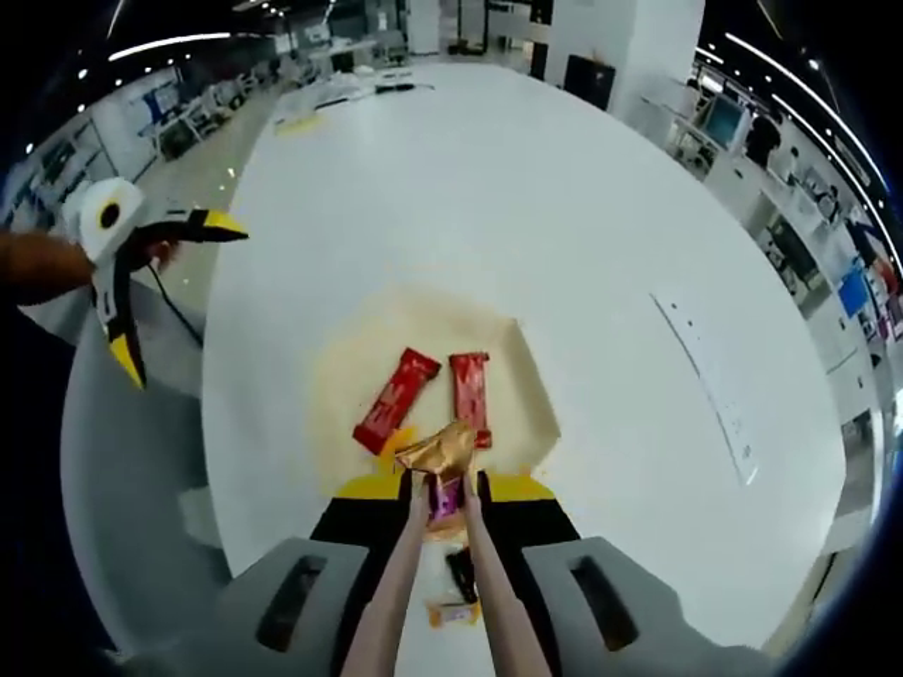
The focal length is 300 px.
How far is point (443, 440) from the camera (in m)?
0.130
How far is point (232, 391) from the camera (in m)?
0.263
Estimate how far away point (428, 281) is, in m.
0.332
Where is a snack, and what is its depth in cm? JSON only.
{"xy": [415, 370], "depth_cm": 26.1}
